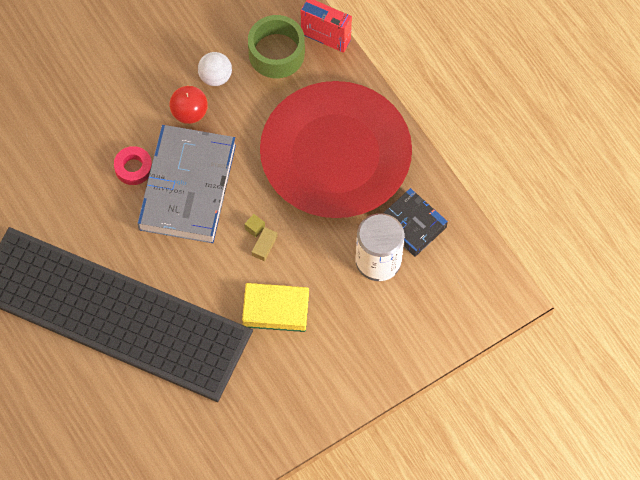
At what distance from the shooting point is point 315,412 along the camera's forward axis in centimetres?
291.9

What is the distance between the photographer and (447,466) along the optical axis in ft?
11.68

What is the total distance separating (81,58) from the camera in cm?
316.4

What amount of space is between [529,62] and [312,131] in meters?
0.94

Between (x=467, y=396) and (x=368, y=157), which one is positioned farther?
(x=467, y=396)

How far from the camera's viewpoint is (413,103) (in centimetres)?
386.6

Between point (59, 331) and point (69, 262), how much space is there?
11.7 centimetres

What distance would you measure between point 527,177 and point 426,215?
2.695 feet

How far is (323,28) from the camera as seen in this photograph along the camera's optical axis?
10.261ft

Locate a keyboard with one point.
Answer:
[119, 315]

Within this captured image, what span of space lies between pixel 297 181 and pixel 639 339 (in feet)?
3.07

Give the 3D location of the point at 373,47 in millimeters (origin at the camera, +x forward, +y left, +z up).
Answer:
(3917, -112, 403)

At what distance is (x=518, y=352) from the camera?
3.65 meters

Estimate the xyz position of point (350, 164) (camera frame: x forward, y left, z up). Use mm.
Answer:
(3084, -50, 124)

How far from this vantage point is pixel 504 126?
151.41 inches

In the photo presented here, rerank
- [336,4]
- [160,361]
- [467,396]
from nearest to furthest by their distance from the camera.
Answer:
[160,361] → [467,396] → [336,4]

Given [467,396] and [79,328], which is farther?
[467,396]

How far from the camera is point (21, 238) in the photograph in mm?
3014

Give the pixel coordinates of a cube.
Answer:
(254,225)
